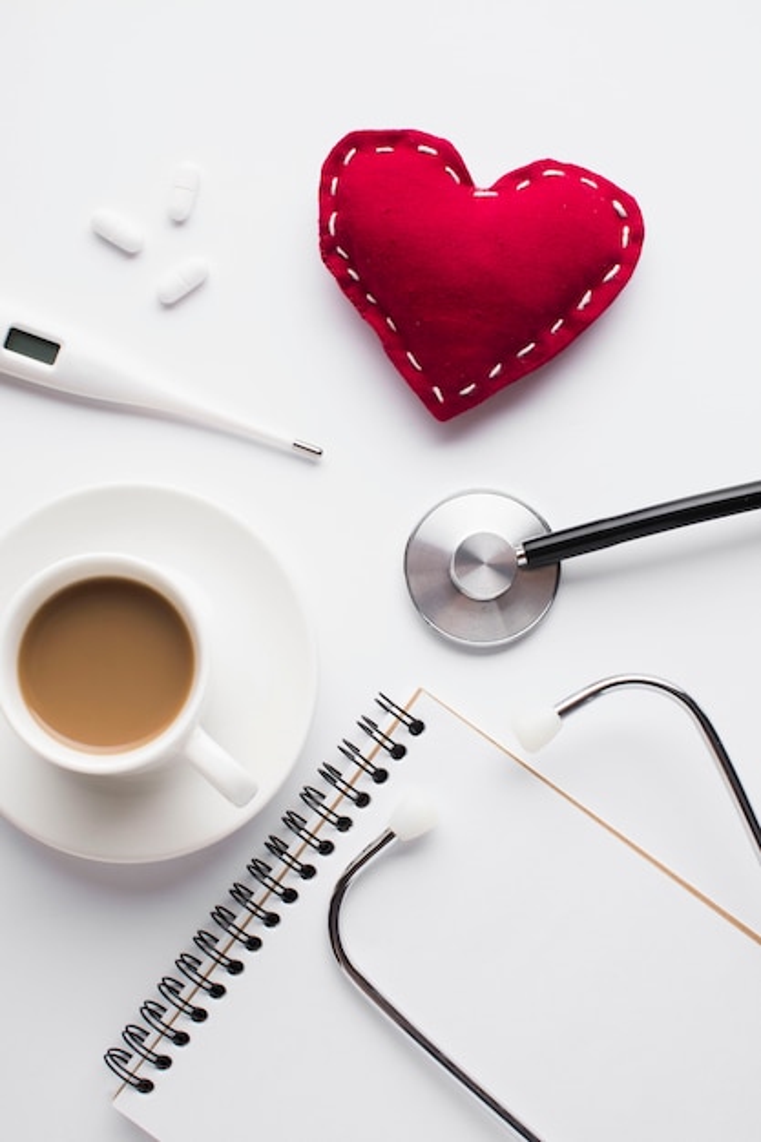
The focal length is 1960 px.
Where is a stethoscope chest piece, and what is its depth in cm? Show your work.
Position in the image: (479, 570)
Edge pixels: (455, 497), (504, 644)
Apparent span = sqrt((504 - 455)^2 + (644 - 497)^2) = 155 px
Physical span ≈ 4.7 cm
Distance = focal length * physical span / apparent span = 1960 * 4.7 / 155 = 59.4 cm
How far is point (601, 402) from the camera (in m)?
0.60
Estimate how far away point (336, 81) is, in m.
0.60
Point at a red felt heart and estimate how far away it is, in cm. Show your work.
Position in the image: (469, 261)
Edge pixels: (320, 225), (619, 290)
Apparent span = sqrt((619 - 320)^2 + (290 - 225)^2) = 306 px
Physical span ≈ 9.2 cm
Distance = focal length * physical span / apparent span = 1960 * 9.2 / 306 = 58.9 cm
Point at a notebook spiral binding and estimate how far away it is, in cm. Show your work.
Position in the image: (261, 898)
Edge pixels: (123, 1080), (404, 708)
Apparent span = sqrt((404 - 123)^2 + (1080 - 708)^2) = 466 px
Physical span ≈ 14.1 cm
Distance = focal length * physical span / apparent span = 1960 * 14.1 / 466 = 59.3 cm
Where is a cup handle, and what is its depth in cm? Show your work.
Position in the image: (219, 767)
Edge pixels: (190, 736), (250, 798)
Apparent span = sqrt((250 - 190)^2 + (798 - 736)^2) = 86 px
Physical span ≈ 2.3 cm
Distance = focal length * physical span / apparent span = 1960 * 2.3 / 86 = 52.4 cm
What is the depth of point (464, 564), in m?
0.59
